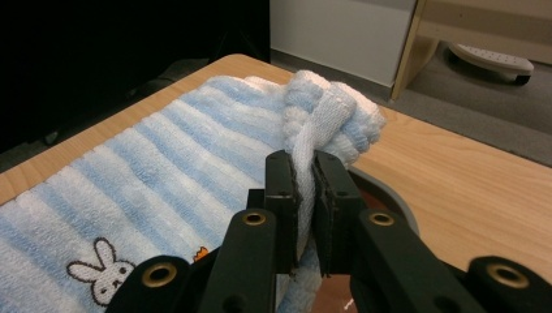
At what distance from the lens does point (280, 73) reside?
434mm

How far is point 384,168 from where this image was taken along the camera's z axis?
291mm

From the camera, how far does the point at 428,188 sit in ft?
0.89

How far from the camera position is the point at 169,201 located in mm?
132

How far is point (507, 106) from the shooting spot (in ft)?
4.20

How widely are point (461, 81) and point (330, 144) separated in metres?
1.65

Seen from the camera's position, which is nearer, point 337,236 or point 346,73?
point 337,236

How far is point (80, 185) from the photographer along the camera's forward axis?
12.2 centimetres

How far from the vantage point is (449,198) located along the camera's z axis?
0.857ft

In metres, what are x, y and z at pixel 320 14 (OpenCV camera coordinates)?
(0.205, -0.637, 1.274)

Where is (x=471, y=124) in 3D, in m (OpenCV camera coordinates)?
(0.849, -0.136, 1.214)

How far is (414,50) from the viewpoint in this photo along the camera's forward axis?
124.0 cm

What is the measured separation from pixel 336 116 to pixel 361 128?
12 millimetres

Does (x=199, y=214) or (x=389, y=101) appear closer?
(x=199, y=214)

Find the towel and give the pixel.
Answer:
(319, 108)

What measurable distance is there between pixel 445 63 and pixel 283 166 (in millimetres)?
1836

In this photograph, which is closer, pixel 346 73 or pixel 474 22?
pixel 474 22

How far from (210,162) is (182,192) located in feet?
0.07
